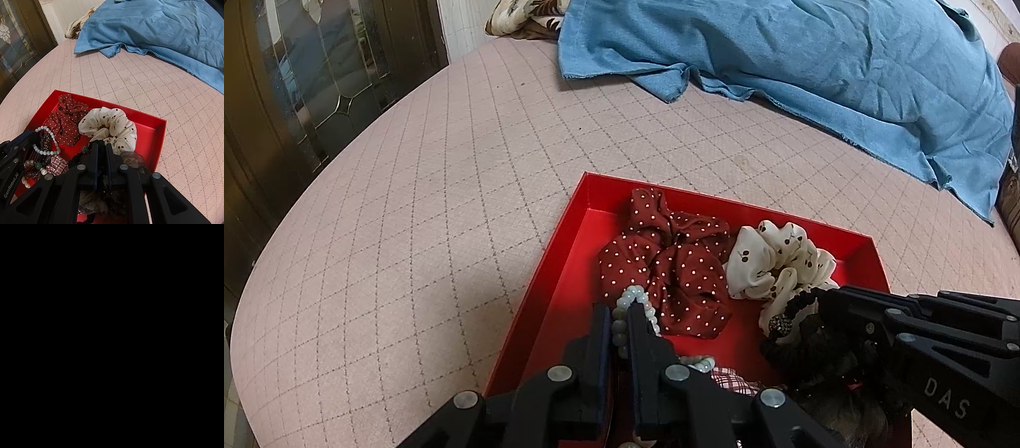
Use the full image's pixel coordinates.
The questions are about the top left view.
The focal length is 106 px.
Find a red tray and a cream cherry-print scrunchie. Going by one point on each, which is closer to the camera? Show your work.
Red tray: at (162, 138), depth ≈ 12.9 cm
Cream cherry-print scrunchie: at (110, 127), depth ≈ 15.4 cm
Compare the depths: 12.9 < 15.4
Closer to the camera: red tray
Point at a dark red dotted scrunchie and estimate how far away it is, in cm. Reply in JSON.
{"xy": [65, 124], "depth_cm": 17.0}
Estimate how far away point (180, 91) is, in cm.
19.9
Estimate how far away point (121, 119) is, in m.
0.158
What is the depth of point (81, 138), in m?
0.179
